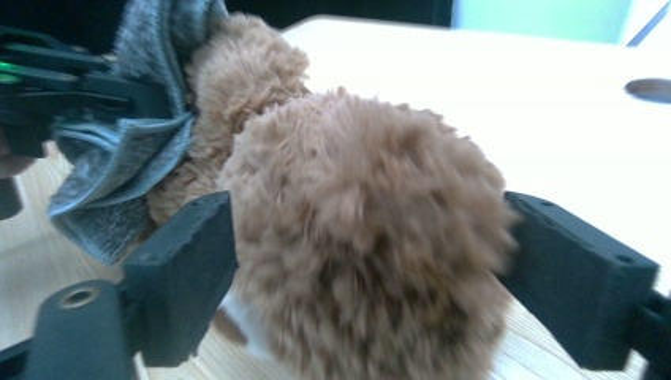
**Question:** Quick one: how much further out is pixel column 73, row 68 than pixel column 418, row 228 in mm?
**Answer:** 98 millimeters.

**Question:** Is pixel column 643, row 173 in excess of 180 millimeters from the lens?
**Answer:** Yes.

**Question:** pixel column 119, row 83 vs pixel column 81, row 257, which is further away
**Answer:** Pixel column 81, row 257.

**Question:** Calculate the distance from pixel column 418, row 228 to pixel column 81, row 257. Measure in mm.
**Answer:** 297 millimeters.

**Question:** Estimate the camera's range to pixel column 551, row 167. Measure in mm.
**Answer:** 255 millimeters.

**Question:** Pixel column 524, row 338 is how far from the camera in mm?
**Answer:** 170 millimeters.

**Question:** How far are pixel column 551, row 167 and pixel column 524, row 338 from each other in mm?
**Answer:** 141 millimeters.

